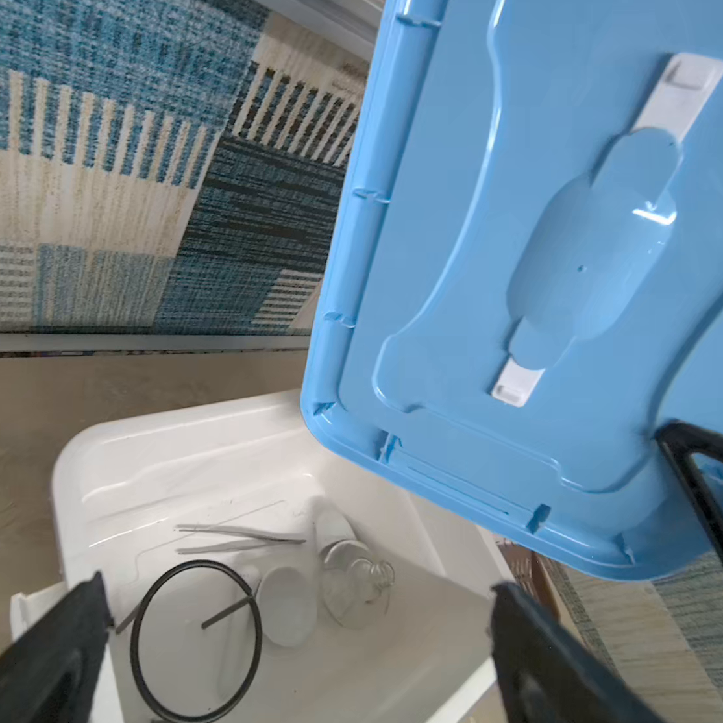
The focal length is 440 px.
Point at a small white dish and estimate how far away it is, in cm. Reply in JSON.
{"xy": [285, 589], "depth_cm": 42.3}
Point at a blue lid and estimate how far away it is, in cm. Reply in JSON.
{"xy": [592, 259], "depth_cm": 20.6}
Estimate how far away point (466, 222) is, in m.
0.224
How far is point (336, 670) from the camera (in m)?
0.434
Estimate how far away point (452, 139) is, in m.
0.210
